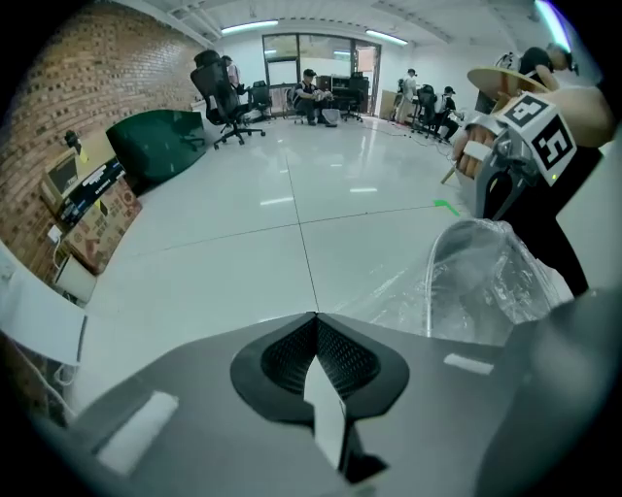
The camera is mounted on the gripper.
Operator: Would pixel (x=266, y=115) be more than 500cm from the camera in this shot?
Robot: Nope.
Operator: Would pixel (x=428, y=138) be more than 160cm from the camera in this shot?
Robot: Yep.
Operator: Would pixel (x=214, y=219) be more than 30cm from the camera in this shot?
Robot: Yep.
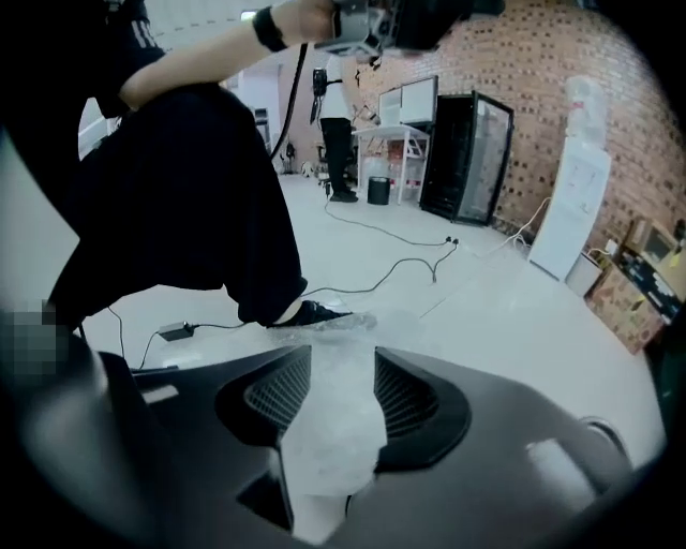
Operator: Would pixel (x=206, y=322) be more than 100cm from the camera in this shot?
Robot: Nope.
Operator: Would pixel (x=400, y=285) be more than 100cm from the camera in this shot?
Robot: Nope.
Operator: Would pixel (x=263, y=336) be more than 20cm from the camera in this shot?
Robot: Yep.
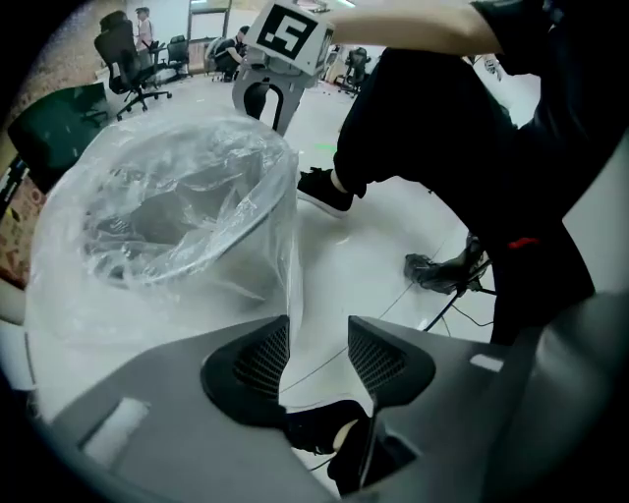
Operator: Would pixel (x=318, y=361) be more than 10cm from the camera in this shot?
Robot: Yep.
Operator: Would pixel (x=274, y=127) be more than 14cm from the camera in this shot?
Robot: Yep.
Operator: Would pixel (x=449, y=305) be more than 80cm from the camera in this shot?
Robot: Nope.
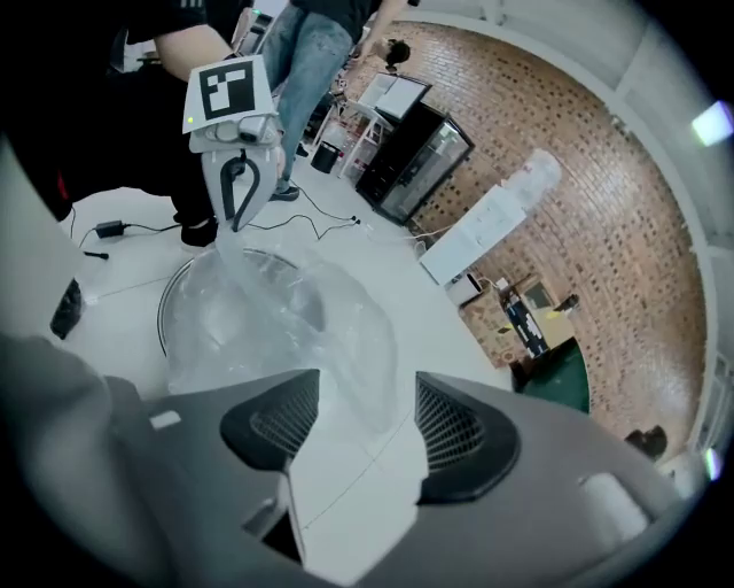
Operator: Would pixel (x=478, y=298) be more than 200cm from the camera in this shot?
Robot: Nope.
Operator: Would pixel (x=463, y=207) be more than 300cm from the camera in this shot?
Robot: Nope.
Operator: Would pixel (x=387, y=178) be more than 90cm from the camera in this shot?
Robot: Yep.
